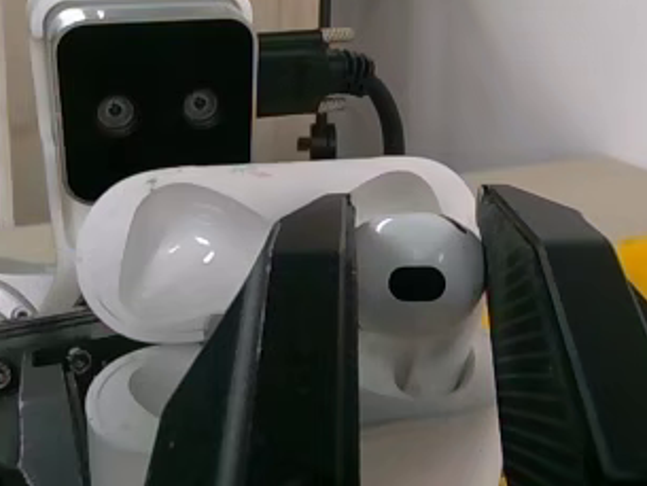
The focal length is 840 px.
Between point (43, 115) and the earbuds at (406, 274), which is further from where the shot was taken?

Point (43, 115) lies farther out.

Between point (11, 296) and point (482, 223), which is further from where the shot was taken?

Point (11, 296) lies farther out.

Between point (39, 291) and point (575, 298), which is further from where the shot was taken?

Point (39, 291) lies farther out.

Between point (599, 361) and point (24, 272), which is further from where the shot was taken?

Point (24, 272) lies farther out.

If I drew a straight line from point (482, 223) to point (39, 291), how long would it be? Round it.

Around 6 inches, point to point.

